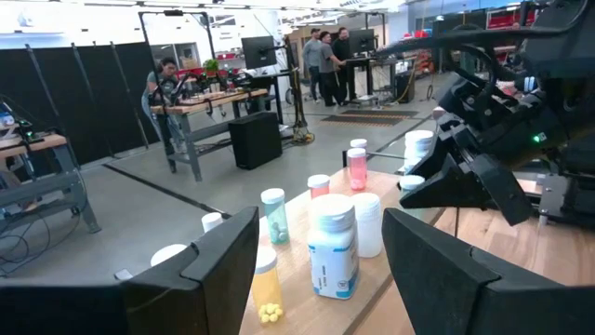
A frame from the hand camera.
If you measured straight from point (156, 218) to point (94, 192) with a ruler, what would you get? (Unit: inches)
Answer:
51.9
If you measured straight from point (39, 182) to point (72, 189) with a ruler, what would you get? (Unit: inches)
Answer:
8.6
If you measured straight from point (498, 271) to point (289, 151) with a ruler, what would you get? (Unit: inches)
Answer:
151.2
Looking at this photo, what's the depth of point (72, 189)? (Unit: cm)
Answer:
242.2
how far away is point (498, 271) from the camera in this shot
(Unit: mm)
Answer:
62
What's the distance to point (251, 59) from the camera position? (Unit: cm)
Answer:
383.8
